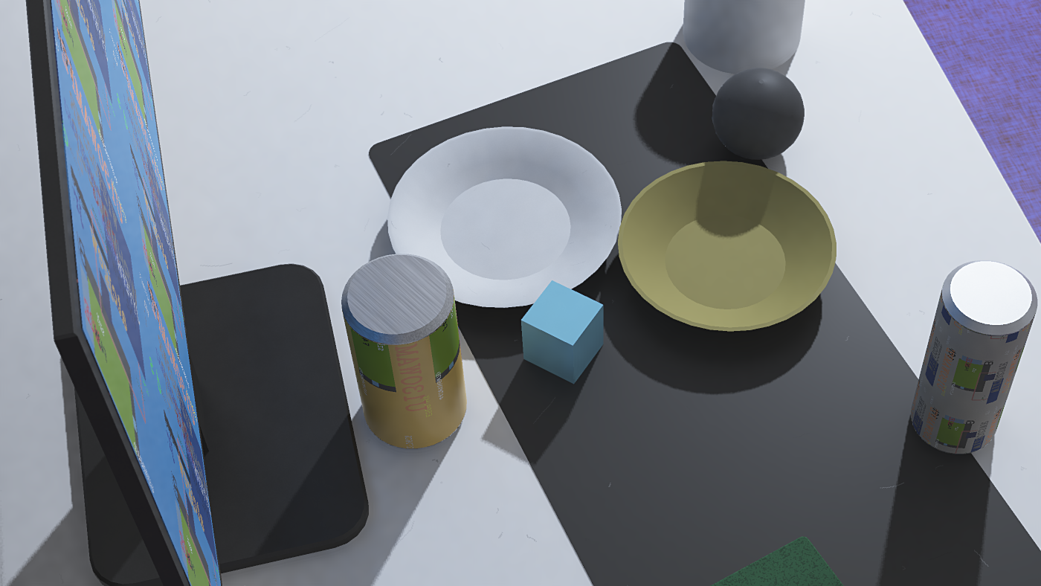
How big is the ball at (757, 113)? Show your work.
Actual size ~ 6.2 cm
Endpoints: (712, 113), (804, 113)
Apparent size = 804 - 712 = 92 px
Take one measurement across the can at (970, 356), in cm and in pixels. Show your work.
Actual size ~ 5.2 cm
Endpoints: (927, 344), (1016, 369)
Apparent size = sqrt((1016 - 927)**2 + (369 - 344)**2) = 92 px
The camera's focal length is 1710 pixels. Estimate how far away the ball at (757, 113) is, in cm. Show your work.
Depth = focal length * actual size / apparent size = 1710 * 6.2 / 92 = 115.2 cm
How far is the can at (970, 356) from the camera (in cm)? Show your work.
Depth = focal length * actual size / apparent size = 1710 * 5.2 / 92 = 96.7 cm
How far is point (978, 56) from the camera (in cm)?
242.3
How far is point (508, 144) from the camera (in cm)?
120.4
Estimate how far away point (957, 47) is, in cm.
243.5
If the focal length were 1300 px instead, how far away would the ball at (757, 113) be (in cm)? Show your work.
Depth = focal length * actual size / apparent size = 1300 * 6.2 / 92 = 87.6 cm
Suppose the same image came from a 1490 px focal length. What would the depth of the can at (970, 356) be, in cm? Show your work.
Depth = focal length * actual size / apparent size = 1490 * 5.2 / 92 = 84.2 cm
